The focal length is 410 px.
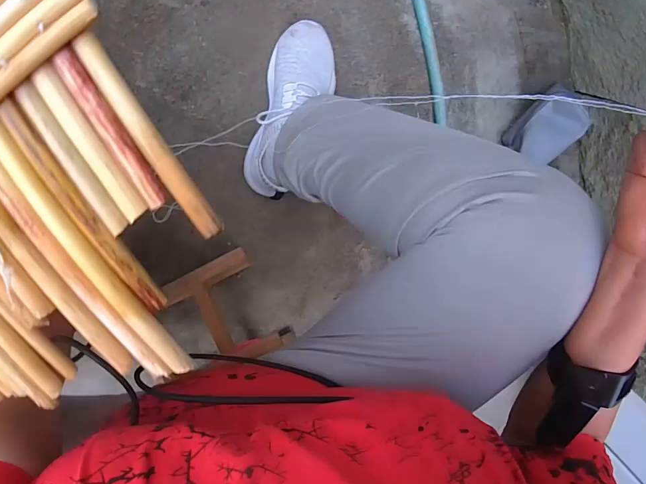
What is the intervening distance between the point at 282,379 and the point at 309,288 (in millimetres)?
413

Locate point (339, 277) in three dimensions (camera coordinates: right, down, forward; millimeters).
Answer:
(31, 66, 750)

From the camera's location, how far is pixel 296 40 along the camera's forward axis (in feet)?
1.69

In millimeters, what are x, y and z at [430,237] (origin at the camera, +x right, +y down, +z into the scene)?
(85, -3, 313)

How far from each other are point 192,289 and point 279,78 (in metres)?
0.35

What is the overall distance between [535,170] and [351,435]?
214 millimetres

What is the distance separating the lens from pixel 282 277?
0.71 m

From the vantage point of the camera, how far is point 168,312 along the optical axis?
64.9 cm

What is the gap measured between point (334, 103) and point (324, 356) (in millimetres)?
263

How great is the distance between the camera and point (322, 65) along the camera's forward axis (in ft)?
1.75

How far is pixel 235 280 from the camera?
0.68 meters

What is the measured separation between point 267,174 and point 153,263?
23.9 cm

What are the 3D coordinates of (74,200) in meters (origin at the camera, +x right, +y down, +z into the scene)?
(-0.080, -0.013, 0.114)

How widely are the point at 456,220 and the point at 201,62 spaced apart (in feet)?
1.37

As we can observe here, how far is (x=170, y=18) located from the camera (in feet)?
1.54

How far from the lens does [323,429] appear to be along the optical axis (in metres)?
0.20

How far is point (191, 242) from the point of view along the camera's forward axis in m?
0.61

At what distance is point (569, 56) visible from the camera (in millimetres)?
650

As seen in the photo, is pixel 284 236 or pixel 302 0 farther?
pixel 284 236
